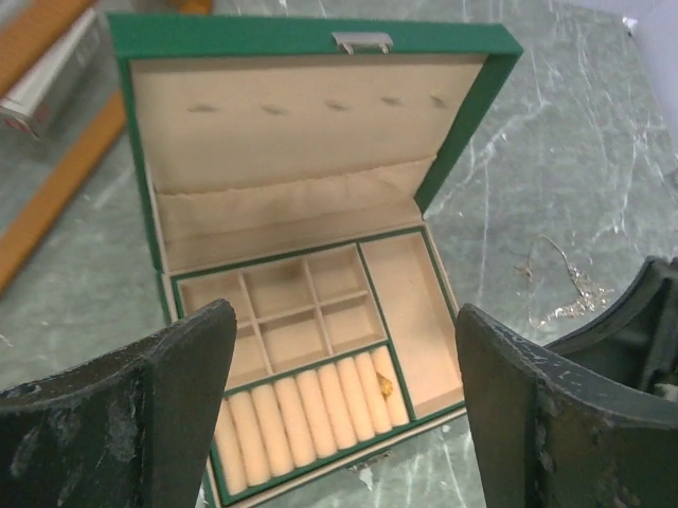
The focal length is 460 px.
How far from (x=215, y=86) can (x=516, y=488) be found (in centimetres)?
22.5

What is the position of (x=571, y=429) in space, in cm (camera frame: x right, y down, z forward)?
(3.4, 2.6, 6.5)

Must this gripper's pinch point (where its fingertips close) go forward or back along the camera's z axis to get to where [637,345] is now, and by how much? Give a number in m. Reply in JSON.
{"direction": "forward", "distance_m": 0.069}

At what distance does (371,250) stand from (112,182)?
22.6 cm

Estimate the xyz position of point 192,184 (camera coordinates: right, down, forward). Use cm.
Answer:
(-9.2, -4.4, 29.4)

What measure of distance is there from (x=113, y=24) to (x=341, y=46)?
3.97 inches

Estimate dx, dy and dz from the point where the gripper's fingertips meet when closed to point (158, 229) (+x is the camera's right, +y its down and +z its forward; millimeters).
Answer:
(-105, -33, 118)

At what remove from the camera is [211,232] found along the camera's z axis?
34.1cm

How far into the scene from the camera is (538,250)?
0.53m

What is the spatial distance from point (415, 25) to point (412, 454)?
1.116 ft

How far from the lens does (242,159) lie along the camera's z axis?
291 millimetres

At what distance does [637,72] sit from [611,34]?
0.08 meters

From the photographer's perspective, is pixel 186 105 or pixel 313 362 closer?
pixel 186 105

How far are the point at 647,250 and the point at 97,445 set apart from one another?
688mm

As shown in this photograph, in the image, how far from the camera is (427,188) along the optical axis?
1.300 ft

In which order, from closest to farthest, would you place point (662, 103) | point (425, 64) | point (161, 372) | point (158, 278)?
point (161, 372) < point (425, 64) < point (158, 278) < point (662, 103)

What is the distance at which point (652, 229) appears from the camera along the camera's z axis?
0.61 meters

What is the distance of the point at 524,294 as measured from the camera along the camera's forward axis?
1.632ft

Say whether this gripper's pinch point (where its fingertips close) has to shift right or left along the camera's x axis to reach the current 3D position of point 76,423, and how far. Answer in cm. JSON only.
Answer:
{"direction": "left", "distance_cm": 4.0}

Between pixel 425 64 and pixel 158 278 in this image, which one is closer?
pixel 425 64

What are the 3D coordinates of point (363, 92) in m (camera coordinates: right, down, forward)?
(0.016, -0.101, 0.284)

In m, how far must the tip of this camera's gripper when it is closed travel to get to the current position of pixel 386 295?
0.25

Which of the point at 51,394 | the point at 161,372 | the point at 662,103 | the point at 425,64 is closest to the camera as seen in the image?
the point at 51,394

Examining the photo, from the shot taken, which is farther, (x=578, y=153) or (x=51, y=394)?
(x=578, y=153)

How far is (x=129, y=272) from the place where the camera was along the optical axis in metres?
0.38

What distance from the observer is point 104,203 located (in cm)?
38.6

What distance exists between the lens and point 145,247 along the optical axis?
0.39 metres
